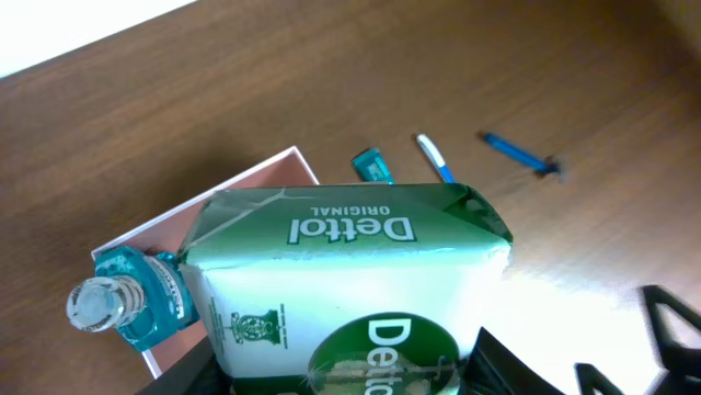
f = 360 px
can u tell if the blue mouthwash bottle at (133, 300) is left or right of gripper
Left.
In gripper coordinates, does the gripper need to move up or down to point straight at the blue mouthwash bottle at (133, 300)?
Down.
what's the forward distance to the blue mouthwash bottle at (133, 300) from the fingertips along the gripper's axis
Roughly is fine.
10 centimetres.
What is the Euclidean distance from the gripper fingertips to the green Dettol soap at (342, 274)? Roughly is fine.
4 centimetres.
